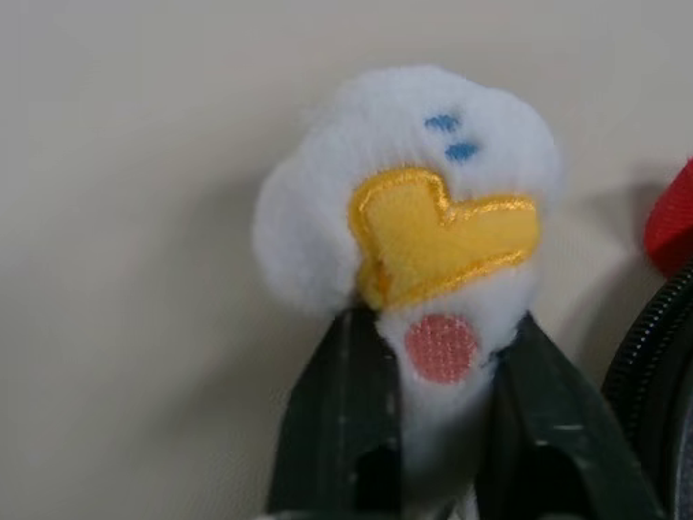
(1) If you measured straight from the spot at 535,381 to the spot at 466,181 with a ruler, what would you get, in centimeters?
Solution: 2.8 cm
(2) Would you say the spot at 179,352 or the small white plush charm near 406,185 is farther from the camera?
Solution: the spot at 179,352
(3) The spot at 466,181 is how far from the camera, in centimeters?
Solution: 7.4 cm
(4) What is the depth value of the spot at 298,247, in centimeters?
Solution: 7.8 cm
